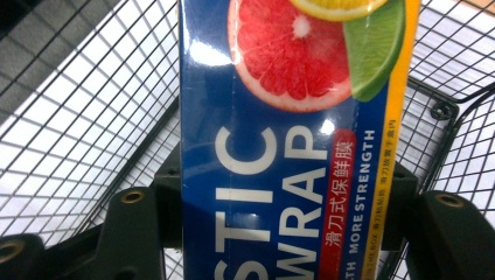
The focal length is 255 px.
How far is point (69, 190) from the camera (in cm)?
20.2
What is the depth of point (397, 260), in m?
0.179
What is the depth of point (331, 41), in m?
0.050
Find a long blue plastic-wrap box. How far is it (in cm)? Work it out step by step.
Position in the image: (280, 145)
Edges: (181, 140), (397, 140)
Span in pixels = 397 - 181 = 216 px
Real span ≈ 4.7 cm
Distance = focal length * real span / span in pixels = 255 * 4.7 / 216 = 5.5 cm
